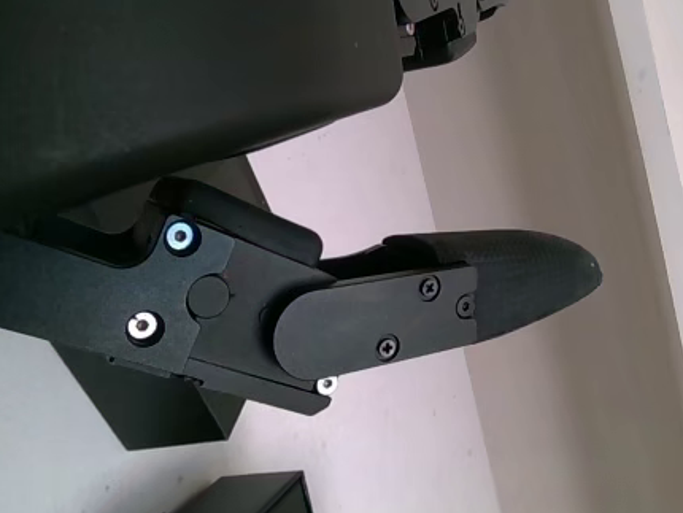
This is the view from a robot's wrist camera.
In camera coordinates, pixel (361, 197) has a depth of 43.5 centimetres.
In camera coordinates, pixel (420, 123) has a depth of 56.8 centimetres.
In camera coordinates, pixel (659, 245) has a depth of 53.2 centimetres.
